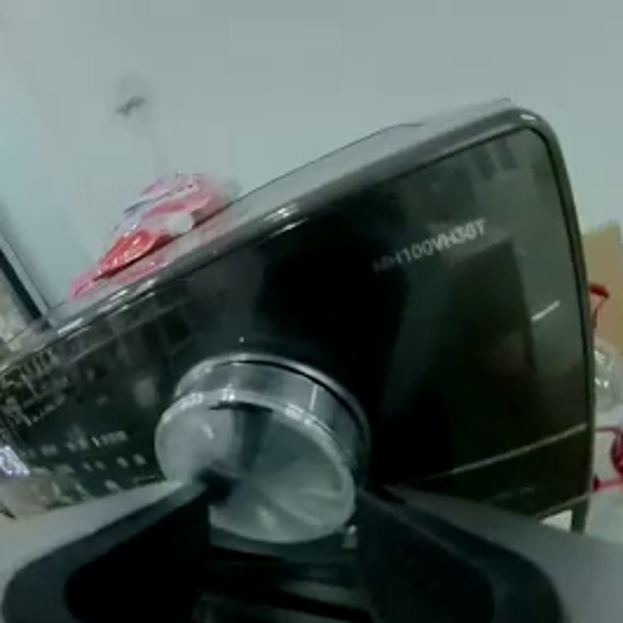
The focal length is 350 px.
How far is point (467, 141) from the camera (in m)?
0.073
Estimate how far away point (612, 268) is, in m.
0.524
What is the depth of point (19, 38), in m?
0.730
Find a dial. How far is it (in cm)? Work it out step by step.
Location: (261, 443)
Edge pixels: (160, 422), (360, 474)
Span in the image = sqrt((360 - 160)**2 + (474 - 422)**2) = 207 px
Physical span ~ 5.6 cm
Depth = focal length * physical span / span in the image = 350 * 5.6 / 207 = 9.5 cm
